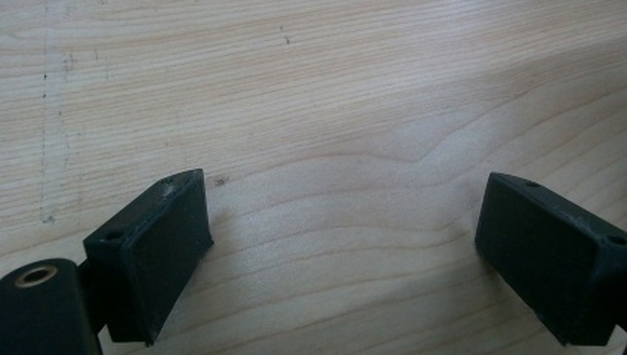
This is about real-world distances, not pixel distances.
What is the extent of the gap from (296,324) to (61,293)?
0.184ft

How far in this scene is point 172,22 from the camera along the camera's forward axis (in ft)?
0.468

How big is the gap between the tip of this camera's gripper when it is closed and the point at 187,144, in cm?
5.8

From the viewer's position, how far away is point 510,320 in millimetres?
89

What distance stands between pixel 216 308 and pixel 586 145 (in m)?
0.136

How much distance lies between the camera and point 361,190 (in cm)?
10.7

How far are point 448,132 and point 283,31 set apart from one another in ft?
0.268

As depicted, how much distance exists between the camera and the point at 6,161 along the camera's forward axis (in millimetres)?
112

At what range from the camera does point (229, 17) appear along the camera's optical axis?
14.4 cm

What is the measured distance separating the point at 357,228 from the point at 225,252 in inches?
1.63

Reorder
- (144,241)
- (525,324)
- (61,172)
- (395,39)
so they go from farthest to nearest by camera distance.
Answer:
(395,39)
(61,172)
(525,324)
(144,241)

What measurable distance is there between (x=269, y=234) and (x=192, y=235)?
0.026 metres

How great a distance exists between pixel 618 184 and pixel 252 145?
125mm

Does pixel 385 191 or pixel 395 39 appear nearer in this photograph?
pixel 385 191

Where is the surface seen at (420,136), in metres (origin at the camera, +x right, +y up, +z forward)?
(0.039, 0.015, 0.116)

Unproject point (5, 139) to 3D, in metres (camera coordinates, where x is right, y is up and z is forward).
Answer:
(-0.113, 0.014, 0.116)

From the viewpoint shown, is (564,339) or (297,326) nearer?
(564,339)

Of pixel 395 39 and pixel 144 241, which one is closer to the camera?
pixel 144 241

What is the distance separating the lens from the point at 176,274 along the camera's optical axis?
0.075 m

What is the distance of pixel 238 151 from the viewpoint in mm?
114

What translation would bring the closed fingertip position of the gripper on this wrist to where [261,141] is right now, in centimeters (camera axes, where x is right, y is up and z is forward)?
(-2.8, 2.1, 0.2)

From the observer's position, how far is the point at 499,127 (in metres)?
0.117

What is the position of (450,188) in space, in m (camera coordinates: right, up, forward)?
(0.045, -0.004, 0.107)

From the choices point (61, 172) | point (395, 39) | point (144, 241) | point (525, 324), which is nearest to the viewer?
point (144, 241)

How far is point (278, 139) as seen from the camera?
116 mm

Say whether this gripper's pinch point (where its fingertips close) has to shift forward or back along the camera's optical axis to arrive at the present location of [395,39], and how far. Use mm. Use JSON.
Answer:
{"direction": "forward", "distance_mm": 24}

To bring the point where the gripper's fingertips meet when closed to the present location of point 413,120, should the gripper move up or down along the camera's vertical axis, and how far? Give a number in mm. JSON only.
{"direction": "up", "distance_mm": 29}
